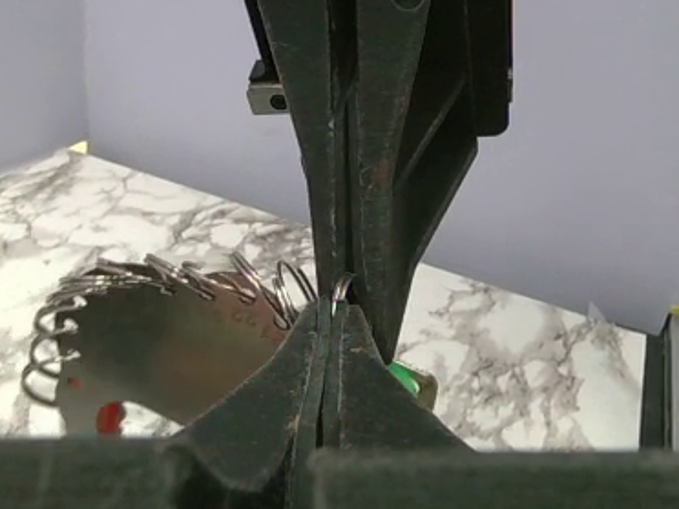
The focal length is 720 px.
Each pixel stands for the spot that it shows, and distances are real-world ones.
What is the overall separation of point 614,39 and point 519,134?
0.128m

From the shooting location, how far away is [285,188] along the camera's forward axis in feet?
2.819

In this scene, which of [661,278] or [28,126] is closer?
[661,278]

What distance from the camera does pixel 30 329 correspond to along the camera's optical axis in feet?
1.912

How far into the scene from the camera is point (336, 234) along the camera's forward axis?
154 mm

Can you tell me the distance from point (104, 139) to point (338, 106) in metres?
0.847

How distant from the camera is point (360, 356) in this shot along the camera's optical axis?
112 mm

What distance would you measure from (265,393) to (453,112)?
0.120 metres

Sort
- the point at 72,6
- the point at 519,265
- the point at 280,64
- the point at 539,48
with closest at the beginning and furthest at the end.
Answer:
the point at 280,64, the point at 539,48, the point at 519,265, the point at 72,6

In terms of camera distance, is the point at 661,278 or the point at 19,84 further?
the point at 19,84

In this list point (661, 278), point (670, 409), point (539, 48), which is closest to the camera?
point (670, 409)

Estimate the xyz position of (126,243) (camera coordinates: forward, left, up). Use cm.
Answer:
(72.2, 21.2, 1.1)

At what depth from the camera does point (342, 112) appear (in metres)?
0.155

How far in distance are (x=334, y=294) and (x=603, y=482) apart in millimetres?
121

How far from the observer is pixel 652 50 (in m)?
0.642

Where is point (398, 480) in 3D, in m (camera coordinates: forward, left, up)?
(0.033, -0.003, -0.010)

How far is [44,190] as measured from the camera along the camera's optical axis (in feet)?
2.617

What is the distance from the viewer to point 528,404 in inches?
22.98

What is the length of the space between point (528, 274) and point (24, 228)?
52.7 centimetres

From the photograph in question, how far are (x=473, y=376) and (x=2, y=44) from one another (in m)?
0.602

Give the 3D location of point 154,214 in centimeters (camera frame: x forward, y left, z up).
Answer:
(78.1, 20.0, 4.4)

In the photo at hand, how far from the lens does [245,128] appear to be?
84.6 cm
